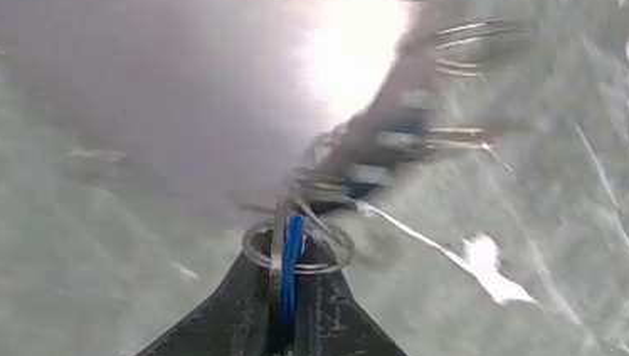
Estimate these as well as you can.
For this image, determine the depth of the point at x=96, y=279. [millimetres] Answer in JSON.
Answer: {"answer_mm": 231}
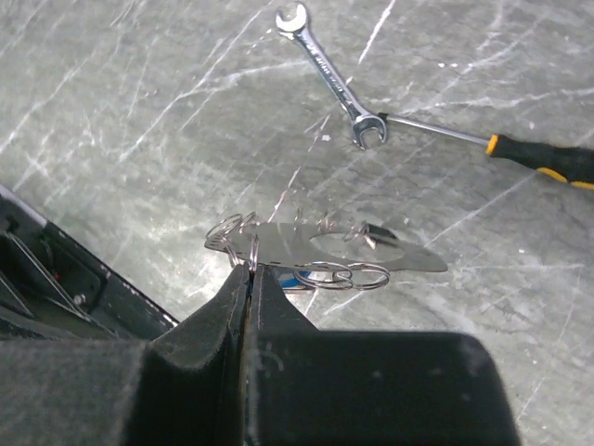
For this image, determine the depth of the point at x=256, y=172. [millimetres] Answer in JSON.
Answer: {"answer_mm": 420}
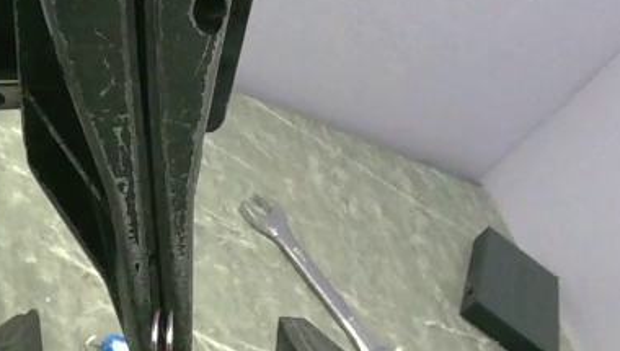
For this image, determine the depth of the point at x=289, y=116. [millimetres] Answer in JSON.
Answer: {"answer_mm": 833}
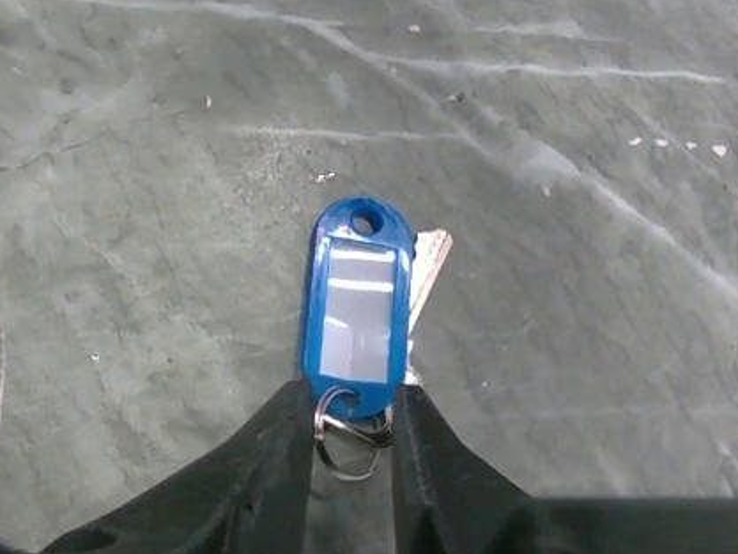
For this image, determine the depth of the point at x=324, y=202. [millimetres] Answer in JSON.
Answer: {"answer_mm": 170}
